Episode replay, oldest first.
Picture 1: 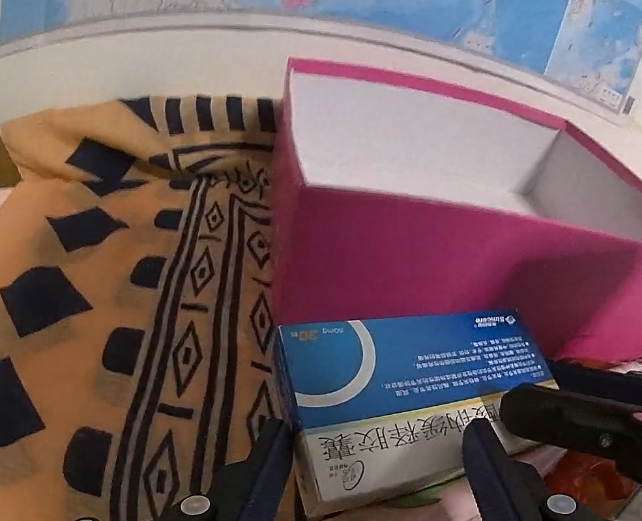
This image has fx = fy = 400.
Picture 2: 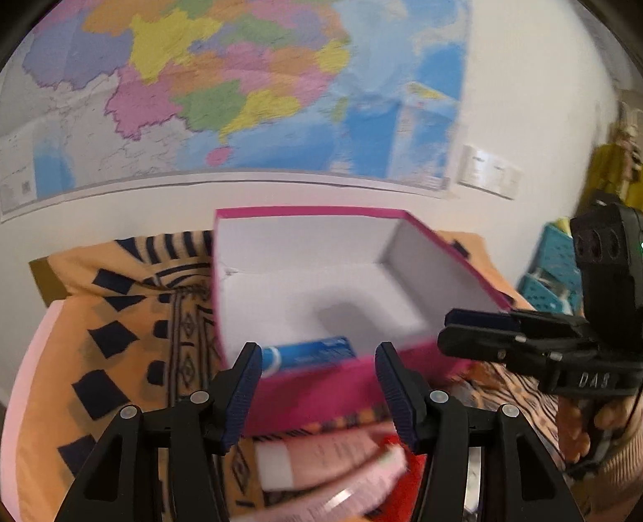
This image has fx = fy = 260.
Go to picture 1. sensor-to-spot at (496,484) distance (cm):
7.6
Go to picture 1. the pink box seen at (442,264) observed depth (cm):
15.6
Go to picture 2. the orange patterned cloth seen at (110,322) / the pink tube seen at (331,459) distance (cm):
31.3
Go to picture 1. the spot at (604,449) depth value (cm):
8.8
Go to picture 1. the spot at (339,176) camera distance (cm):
37.0
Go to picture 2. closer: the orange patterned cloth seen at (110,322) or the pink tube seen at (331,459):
pink tube
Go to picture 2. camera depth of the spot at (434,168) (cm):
43.5
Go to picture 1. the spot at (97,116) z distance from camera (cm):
34.0
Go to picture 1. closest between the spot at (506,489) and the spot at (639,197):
spot at (506,489)
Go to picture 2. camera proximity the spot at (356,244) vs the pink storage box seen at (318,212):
pink storage box seen at (318,212)
